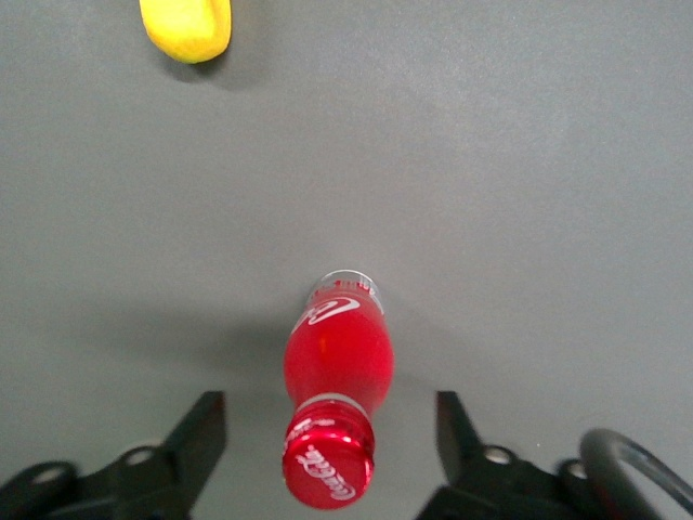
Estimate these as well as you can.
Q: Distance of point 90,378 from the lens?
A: 304mm
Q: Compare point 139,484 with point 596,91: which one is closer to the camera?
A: Point 139,484
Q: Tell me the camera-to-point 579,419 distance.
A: 312mm
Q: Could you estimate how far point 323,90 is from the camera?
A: 275mm
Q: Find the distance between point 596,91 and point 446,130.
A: 103mm
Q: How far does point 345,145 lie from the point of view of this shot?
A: 280mm
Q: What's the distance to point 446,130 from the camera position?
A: 279mm
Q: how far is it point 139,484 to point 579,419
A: 320mm
